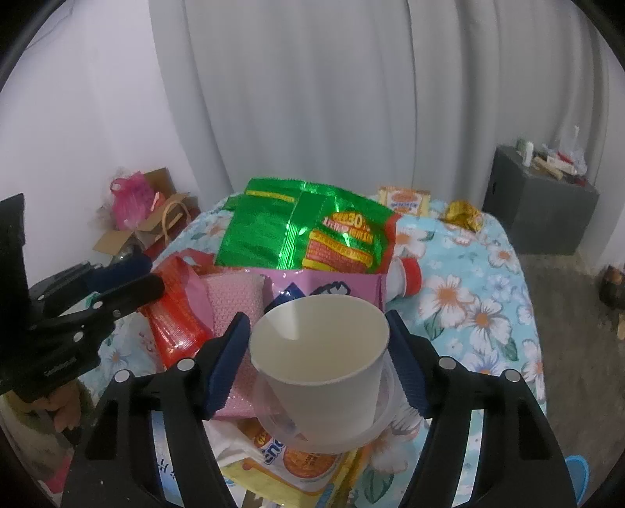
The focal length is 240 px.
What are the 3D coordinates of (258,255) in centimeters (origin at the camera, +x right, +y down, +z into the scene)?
(-5.4, 0.1, 23.5)

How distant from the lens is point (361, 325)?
0.108m

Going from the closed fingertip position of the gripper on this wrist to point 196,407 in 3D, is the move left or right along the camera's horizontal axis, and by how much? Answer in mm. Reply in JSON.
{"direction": "left", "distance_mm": 39}

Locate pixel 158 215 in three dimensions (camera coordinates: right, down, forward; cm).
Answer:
(-69.7, -17.5, 91.1)

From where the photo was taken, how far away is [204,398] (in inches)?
2.50

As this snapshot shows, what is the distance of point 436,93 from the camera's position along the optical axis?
2.335ft

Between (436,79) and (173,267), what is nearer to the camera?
(173,267)

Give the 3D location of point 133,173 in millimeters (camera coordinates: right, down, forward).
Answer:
(-965, -435, 978)

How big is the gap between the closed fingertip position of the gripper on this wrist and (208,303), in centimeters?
9.6

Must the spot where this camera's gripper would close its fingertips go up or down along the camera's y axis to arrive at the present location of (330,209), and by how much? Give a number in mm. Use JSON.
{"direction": "up", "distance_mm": 81}

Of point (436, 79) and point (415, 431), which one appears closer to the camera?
point (415, 431)

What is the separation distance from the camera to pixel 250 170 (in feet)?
3.809

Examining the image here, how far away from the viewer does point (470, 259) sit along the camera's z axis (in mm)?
278

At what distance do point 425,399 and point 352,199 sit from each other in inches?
7.95

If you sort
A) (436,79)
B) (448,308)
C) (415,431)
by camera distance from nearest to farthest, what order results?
(415,431)
(448,308)
(436,79)

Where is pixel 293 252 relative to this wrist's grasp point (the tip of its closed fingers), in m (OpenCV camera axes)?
(-0.020, -0.038, 0.098)

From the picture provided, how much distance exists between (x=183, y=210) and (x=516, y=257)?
113.7 centimetres

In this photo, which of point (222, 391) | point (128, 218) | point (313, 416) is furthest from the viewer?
point (128, 218)

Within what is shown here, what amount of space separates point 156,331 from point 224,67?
1162mm

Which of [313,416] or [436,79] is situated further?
[436,79]

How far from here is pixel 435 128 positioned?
2.682 ft

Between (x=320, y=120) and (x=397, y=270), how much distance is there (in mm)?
908

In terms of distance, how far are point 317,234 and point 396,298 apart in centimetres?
11.7

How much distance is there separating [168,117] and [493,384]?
4.001ft

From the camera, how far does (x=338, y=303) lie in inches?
4.65

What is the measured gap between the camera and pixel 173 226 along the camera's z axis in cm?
89.5

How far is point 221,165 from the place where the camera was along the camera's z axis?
113.2cm
